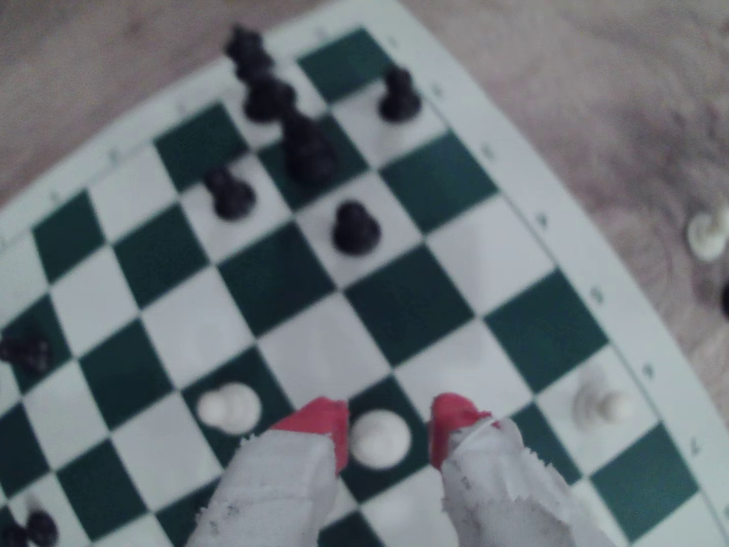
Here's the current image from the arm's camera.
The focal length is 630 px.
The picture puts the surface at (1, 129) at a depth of 280 millimetres.
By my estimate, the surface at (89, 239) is 254 millimetres from the camera.
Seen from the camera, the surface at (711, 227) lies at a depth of 209 millimetres.
